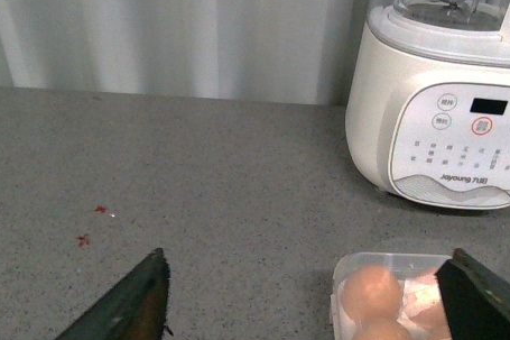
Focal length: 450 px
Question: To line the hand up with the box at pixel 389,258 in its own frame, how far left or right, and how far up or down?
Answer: right 82mm, down 144mm

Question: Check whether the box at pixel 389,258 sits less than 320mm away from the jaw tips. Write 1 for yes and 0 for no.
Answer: 1

